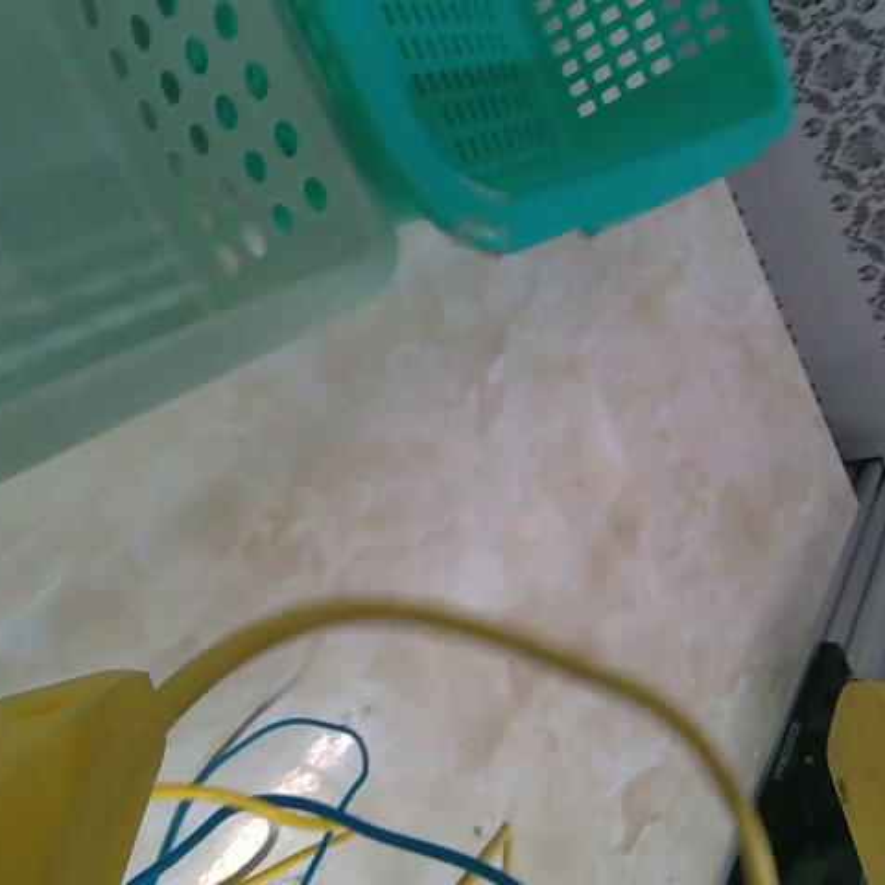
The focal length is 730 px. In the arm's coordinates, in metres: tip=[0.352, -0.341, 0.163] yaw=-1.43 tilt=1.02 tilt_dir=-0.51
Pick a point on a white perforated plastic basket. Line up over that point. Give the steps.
White perforated plastic basket: at (144, 211)
Going straight down, the gripper lands at: (116, 686)
Error right in the image ≈ -0.015 m, after correcting for the viewing angle (in raw pixels, the point is right of the landing spot)
Error up in the image ≈ 0.136 m
Image right, in the arm's axes = (cos(yaw), sin(yaw)) = (cos(-1.43), sin(-1.43)) = (0.140, -0.990)
Image up, in the arm's axes = (-sin(yaw), cos(yaw)) = (0.990, 0.140)
Move = error right × image right + error up × image up = -0.015 × (0.140, -0.990) + 0.136 × (0.990, 0.140) = (0.133, 0.034) m
Target = tip + move = (0.352, -0.341) + (0.133, 0.034) = (0.485, -0.307) m
Distance to move = √(0.133² + 0.034²) = 0.137 m
Lined up before the move (within 0.02 m)? 0.137 ≥ 0.02, so no
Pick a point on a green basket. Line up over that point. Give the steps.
Green basket: at (517, 120)
Going straight down, the gripper lands at: (116, 686)
Error right in the image ≈ 0.137 m
Error up in the image ≈ 0.257 m
Image right, in the arm's axes = (cos(yaw), sin(yaw)) = (cos(-1.43), sin(-1.43)) = (0.140, -0.990)
Image up, in the arm's axes = (-sin(yaw), cos(yaw)) = (0.990, 0.140)
Move = error right × image right + error up × image up = 0.137 × (0.140, -0.990) + 0.257 × (0.990, 0.140) = (0.274, -0.100) m
Target = tip + move = (0.352, -0.341) + (0.274, -0.100) = (0.626, -0.441) m
Distance to move = √(0.274² + (-0.100)²) = 0.292 m
Lined up before the move (within 0.02 m)? 0.292 ≥ 0.02, so no
